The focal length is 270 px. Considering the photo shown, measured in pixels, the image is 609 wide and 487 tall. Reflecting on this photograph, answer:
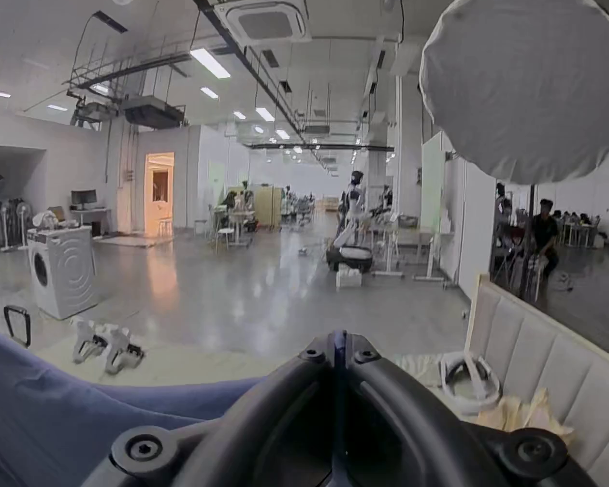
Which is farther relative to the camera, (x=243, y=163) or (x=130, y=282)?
(x=243, y=163)

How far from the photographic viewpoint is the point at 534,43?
18.91 inches

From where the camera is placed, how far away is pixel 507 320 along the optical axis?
0.752 meters

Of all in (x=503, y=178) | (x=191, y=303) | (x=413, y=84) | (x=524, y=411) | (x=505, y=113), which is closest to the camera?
(x=524, y=411)

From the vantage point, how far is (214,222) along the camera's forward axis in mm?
6649

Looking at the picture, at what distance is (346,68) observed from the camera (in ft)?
21.068

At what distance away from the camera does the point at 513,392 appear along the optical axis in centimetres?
64.2

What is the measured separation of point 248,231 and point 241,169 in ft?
5.748

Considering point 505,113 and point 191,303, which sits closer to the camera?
point 505,113

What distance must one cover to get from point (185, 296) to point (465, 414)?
316.3cm

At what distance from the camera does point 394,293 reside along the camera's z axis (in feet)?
10.782

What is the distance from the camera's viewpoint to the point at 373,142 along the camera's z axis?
22.695 feet

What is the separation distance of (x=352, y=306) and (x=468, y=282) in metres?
1.418

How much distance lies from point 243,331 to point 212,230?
190.05 inches

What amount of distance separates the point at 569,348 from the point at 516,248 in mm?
3385

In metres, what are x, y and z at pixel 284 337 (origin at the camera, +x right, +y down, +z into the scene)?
(-0.182, 0.820, 2.314)

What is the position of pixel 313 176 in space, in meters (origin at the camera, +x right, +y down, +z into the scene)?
(0.222, -1.787, 7.212)

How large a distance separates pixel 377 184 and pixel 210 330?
566.7 centimetres

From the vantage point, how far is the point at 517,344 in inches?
26.46

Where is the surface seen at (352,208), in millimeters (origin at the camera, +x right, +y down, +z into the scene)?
(714, -514, 4029)

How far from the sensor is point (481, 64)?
0.658 metres

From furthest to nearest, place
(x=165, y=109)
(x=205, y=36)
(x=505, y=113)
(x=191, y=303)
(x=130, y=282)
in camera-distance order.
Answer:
(x=165, y=109), (x=205, y=36), (x=130, y=282), (x=191, y=303), (x=505, y=113)

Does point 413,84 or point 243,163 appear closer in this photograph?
point 413,84
